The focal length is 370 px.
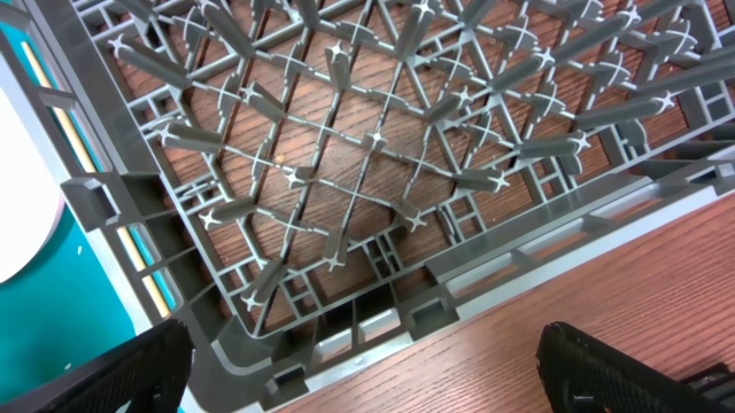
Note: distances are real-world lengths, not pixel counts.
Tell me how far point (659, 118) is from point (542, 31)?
11.9 centimetres

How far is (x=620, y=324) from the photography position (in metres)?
0.320

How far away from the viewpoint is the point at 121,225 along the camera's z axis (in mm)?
213

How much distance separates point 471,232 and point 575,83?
0.466 feet

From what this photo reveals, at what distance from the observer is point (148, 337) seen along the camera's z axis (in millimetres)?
79

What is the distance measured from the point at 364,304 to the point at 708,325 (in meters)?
0.302

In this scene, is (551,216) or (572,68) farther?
(572,68)

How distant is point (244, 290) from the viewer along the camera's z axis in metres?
0.289

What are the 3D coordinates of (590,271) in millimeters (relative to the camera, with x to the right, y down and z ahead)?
(193, 57, 315)

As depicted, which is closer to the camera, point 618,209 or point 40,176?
point 618,209

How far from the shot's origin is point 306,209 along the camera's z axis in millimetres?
294

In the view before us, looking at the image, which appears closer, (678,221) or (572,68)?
(572,68)

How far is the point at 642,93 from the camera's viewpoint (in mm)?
278

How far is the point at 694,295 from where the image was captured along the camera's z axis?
1.047ft

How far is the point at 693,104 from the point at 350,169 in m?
0.272

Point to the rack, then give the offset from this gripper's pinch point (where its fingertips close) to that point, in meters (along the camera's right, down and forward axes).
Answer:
[343, 172], offset (-0.015, -0.060, 0.196)

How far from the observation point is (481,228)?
0.292 m

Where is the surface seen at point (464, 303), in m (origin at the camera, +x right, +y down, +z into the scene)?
(0.056, 0.055, 0.208)
